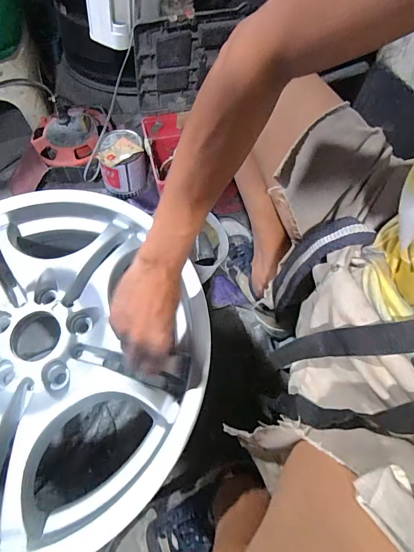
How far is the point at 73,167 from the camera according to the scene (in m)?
0.72

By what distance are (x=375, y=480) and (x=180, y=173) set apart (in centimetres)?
27.7

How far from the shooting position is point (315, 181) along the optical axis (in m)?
0.45

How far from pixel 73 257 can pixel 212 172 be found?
277 mm

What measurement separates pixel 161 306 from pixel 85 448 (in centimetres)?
33.9

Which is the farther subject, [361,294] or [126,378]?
[126,378]

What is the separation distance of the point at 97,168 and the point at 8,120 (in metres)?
0.33

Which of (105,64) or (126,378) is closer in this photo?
(126,378)

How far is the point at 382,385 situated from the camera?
325mm

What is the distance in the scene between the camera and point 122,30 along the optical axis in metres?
0.54

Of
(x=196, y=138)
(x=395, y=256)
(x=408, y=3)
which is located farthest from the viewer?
(x=395, y=256)

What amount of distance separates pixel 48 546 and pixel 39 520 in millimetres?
46

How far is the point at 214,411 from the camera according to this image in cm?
61.8

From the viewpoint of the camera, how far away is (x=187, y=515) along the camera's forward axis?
50.8cm

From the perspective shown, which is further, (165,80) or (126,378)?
(165,80)

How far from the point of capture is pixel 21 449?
0.41 metres

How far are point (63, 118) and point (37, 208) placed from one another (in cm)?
33.2

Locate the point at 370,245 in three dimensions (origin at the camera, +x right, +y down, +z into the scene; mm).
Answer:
(162, -36, 375)

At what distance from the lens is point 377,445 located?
317mm

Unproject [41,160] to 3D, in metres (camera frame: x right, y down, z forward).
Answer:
(-0.378, -0.262, 0.702)

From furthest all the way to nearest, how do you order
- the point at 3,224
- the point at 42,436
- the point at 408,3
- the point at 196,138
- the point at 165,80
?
the point at 165,80 → the point at 3,224 → the point at 42,436 → the point at 196,138 → the point at 408,3

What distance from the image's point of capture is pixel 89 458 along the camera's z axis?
57.7 centimetres

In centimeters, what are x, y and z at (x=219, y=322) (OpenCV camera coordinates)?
(1.8, 8.2, 70.4)
